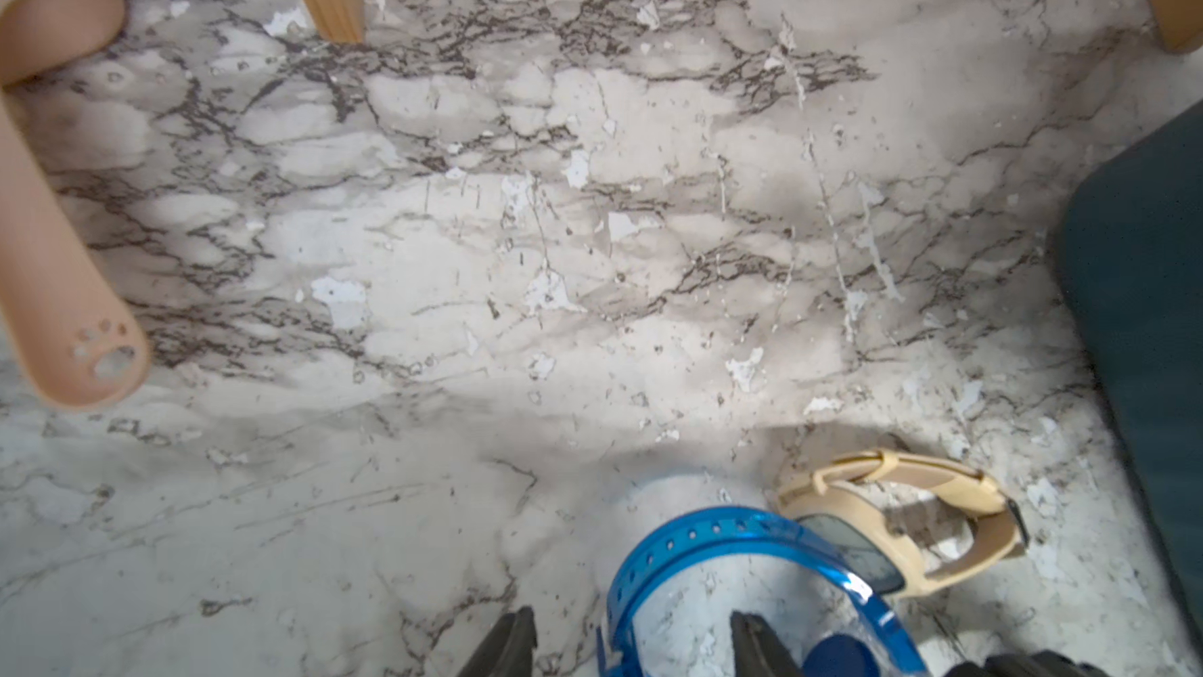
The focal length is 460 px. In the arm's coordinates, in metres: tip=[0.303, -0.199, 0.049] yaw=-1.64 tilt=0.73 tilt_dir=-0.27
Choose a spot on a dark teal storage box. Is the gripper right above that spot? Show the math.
Dark teal storage box: at (1166, 237)
Going straight down, the gripper lands at: (605, 596)
Error right in the picture ≈ 0.169 m
Error up in the picture ≈ 0.099 m
Picture right, in the arm's axes = (cos(yaw), sin(yaw)) = (cos(-1.64), sin(-1.64)) = (-0.069, -0.998)
Picture up, in the arm's axes = (-sin(yaw), cos(yaw)) = (0.998, -0.069)
Move = error right * picture right + error up * picture up = 0.169 * (-0.069, -0.998) + 0.099 * (0.998, -0.069) = (0.087, -0.175) m
New position = tip + move = (0.303, -0.199) + (0.087, -0.175) = (0.390, -0.374) m
Length of the move = sqrt(0.087^2 + (-0.175)^2) = 0.195 m
Lined up (within 0.02 m)? 0.195 >= 0.02, so no
